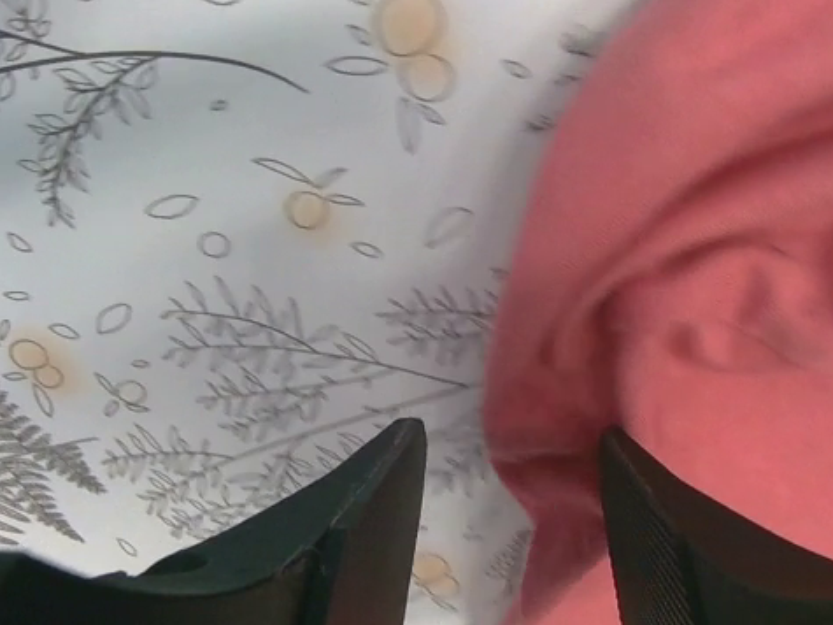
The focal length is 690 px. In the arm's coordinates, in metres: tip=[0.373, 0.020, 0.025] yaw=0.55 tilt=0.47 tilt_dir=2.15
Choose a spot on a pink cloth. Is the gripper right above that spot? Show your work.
Pink cloth: at (800, 264)
Spot straight below the gripper: (506, 434)
Error right in the picture ≈ 0.055 m
Error up in the picture ≈ 0.041 m
Picture right, in the arm's axes = (cos(yaw), sin(yaw)) = (cos(0.55), sin(0.55)) = (0.853, 0.523)
Picture up, in the arm's axes = (-sin(yaw), cos(yaw)) = (-0.523, 0.853)
Move = error right · picture right + error up · picture up = 0.055 · (0.853, 0.523) + 0.041 · (-0.523, 0.853) = (0.025, 0.064) m
Goal = tip + move = (0.373, 0.020) + (0.025, 0.064) = (0.398, 0.084) m
Distance to move = √(0.025² + 0.064²) = 0.069 m
Lined up (within 0.02 m)? 0.069 ≥ 0.02, so no
